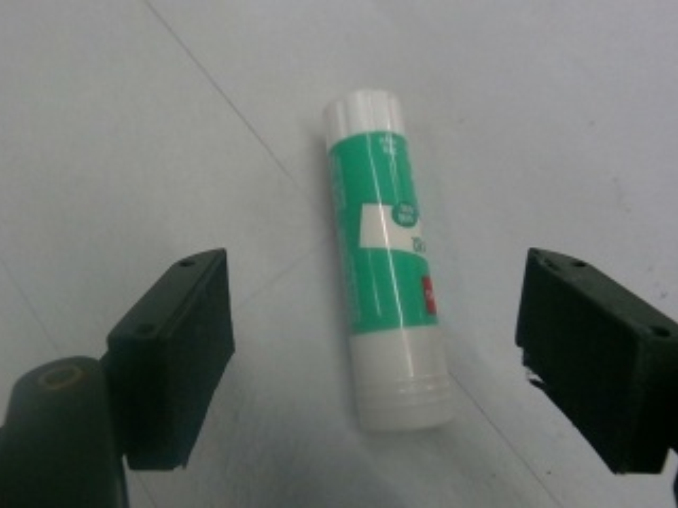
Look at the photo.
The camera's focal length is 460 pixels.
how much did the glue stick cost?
Can't tell from the photo.
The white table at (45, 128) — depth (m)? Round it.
Maybe 0.16 m.
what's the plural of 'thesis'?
The plural of 'thesis' is 'theses'.
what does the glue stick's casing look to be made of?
It looks like plastic.
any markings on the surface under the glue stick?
Yes, there are thin dark straight lines running across it, plus a few small specks.
